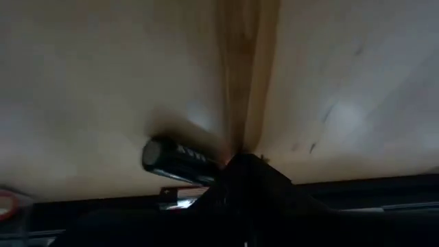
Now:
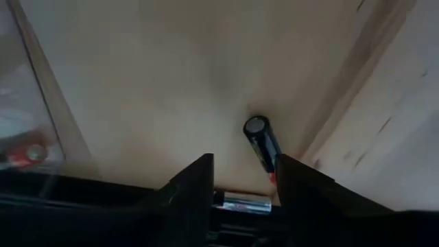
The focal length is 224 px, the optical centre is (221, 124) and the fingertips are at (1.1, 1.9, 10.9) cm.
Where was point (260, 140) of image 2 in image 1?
[165, 167]
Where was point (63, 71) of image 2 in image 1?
out of view
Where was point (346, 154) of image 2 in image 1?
[293, 147]
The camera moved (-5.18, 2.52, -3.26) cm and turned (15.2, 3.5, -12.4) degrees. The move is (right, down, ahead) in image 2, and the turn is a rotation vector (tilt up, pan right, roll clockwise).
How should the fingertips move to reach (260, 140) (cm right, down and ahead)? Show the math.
Same point in image 1: (165, 167)
Lens distortion: small
Corrected for the turn = (165, 167) rotated by (-15.2, -3.5, 12.4) degrees = (129, 218)
Parallax in x = 129 − 260 = -131 px
Pixels from centre = 129 − 221 = -92 px
Depth = (focal length × move right − pixels from centre × move ahead) ÷ parallax = (224 × (-5.18) − (-92) × (-3.26)) ÷ (-131) = (-1160.32 − 299.92) ÷ (-131) = -1460.24 ÷ (-131) = 11.1 cm
Right of the camera = (x − centre x) × depth ÷ focal length = (260 − 221) × 11.1 ÷ 224 = 1.9 cm
Down from the camera = (y − centre y) × depth ÷ focal length = (140 − 124) × 11.1 ÷ 224 = 0.8 cm
From the fingertips = (right, down, depth) − fingertips = (1.9, 0.8, 11.1) − (1.1, 1.9, 10.9) = (0.8, -1.1, 0.2) cm
Between the fingers? maybe
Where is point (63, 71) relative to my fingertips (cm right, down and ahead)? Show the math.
Same point in image 1: out of view, so can't triangulate
Estimated depth ≈ 9.6 cm
Right of the camera = (x − centre x) × depth ÷ focal length = (63 − 221) × 9.6 ÷ 224 = -6.8 cm
Down from the camera = (y − centre y) × depth ÷ focal length = (71 − 124) × 9.6 ÷ 224 = -2.3 cm
From the fingertips = (right, down, depth) − fingertips = (-6.8, -2.3, 9.6) − (1.1, 1.9, 10.9) = (-7.9, -4.2, -1.3) cm
Between the fingers? no
